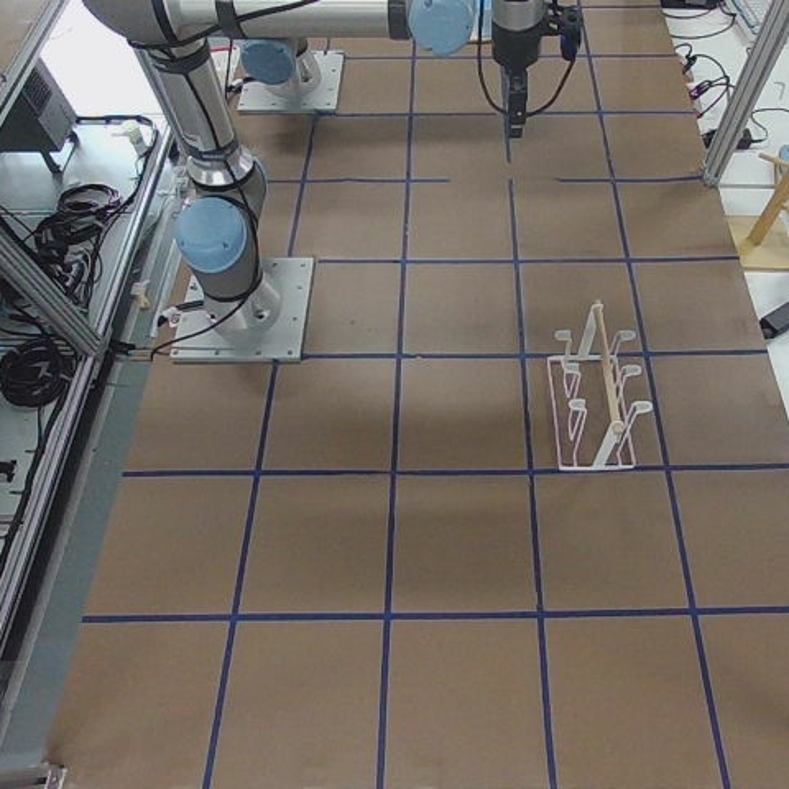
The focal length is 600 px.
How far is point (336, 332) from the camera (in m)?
1.212
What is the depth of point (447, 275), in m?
1.280
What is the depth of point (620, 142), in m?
1.489
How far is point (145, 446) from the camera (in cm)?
108.8
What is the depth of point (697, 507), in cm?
102.8
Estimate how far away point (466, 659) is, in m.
0.913
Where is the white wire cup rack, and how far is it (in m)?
(594, 416), 1.112 m
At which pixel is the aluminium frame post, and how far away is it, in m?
(760, 68), 1.154 m
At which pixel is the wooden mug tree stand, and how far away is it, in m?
(770, 239), 1.403 m
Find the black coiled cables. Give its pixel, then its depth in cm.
(32, 375), 199.0 cm
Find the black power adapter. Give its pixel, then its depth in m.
(783, 318), 1.284 m
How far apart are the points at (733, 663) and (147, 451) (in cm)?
103.4
